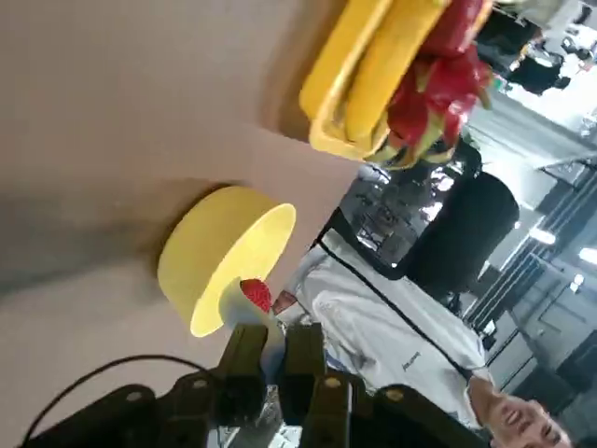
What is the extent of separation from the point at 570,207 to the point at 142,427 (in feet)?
22.088

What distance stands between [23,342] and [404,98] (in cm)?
35.6

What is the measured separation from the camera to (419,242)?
116.8cm

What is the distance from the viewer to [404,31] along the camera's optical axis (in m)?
0.275

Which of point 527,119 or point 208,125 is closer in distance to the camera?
point 208,125

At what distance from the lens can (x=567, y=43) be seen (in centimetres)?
487.3

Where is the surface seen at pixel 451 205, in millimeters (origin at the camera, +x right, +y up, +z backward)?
(478, 70, -1149)

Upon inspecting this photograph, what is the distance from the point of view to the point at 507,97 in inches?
205.49

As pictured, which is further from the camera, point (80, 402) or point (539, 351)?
point (539, 351)

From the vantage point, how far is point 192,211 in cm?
23.7

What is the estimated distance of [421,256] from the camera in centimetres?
115.4

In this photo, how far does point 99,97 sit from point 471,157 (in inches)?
47.19

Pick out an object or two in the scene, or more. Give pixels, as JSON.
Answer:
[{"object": "strawberry", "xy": [256, 294]}]

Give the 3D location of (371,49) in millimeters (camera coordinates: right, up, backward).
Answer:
(59, 149, -301)

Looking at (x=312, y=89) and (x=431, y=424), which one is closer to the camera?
(x=431, y=424)

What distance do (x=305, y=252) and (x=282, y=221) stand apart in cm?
37.7

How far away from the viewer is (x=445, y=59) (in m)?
0.341

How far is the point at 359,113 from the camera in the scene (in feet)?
1.123
